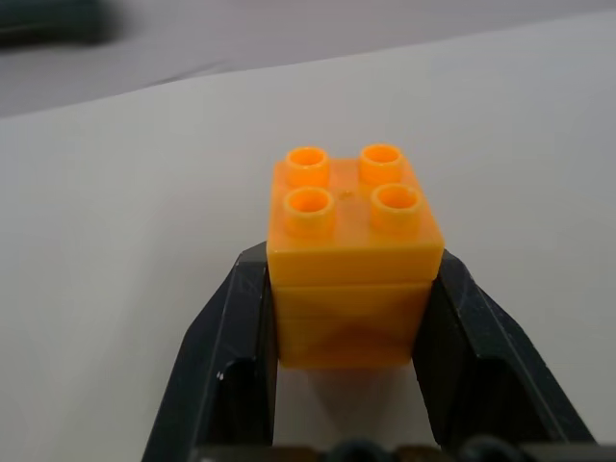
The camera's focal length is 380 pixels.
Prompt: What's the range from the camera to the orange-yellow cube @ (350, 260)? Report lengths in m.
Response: It's 0.07 m away.

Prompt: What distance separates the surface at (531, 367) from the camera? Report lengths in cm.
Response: The depth is 6 cm.

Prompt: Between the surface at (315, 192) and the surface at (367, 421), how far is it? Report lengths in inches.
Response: It comes to 2 in.

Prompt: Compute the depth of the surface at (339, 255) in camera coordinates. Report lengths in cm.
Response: It's 7 cm away.

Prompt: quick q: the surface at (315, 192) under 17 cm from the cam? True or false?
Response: True

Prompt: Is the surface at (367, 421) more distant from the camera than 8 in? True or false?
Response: False

